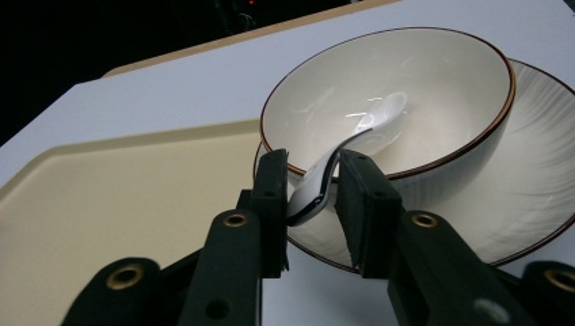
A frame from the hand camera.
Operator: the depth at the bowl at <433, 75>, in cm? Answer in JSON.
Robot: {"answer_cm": 16.6}
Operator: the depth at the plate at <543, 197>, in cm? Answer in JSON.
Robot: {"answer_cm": 13.7}
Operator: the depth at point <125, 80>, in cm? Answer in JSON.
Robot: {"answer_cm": 52.3}
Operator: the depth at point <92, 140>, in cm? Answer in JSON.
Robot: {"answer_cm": 36.5}
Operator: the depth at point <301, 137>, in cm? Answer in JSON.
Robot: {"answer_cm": 17.7}
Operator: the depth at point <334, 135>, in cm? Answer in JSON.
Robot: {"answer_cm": 18.9}
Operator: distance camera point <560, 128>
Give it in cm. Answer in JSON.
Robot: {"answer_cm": 14.9}
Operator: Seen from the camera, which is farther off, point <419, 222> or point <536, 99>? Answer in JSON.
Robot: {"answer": "point <536, 99>"}
